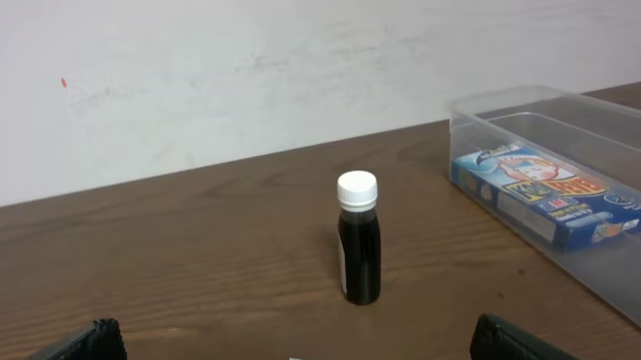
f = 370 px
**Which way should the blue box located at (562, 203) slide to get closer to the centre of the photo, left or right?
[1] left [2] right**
[1]

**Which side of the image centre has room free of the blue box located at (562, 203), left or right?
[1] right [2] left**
[2]

